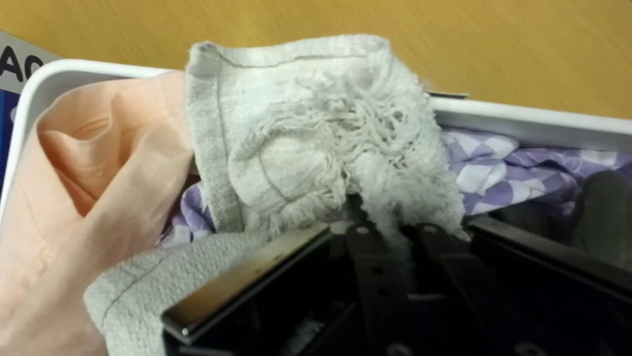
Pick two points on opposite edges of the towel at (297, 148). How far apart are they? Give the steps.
Real span ≈ 10.6 cm
Opposite edges: (195, 153), (441, 141)
Span in the image = √((441 − 195)² + (153 − 141)²) = 246 px
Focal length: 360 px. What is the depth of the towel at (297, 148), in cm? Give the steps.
Depth = focal length × real span / span in the image = 360 × 10.6 / 246 = 15.5 cm
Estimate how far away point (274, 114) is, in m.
0.155
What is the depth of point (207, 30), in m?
0.348
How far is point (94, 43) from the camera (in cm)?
36.4
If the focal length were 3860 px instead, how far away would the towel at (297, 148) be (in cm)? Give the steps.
Depth = focal length × real span / span in the image = 3860 × 10.6 / 246 = 166.3 cm
